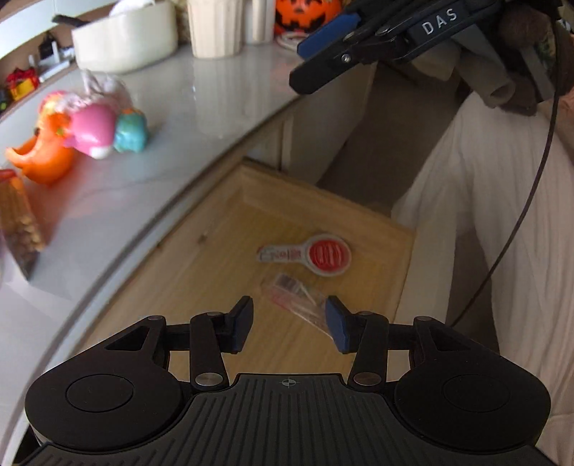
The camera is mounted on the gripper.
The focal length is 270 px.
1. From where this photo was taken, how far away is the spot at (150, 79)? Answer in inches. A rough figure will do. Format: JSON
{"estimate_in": 11}
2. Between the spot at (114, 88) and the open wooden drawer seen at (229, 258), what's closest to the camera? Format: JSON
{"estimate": "spot at (114, 88)"}
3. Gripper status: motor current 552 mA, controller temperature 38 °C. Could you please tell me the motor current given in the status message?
552 mA
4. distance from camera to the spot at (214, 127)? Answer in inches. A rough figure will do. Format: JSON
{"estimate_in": 8}
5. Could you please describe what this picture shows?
A black two-fingered gripper is held over an open drawer with a few small items in it, beside a grey countertop with colourful objects and white containers, while another robotic gripper is visible at the upper right.
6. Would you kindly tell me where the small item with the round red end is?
It is lying inside the open drawer.
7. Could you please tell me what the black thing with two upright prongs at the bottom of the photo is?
It is a robot-style gripper with two fingers.
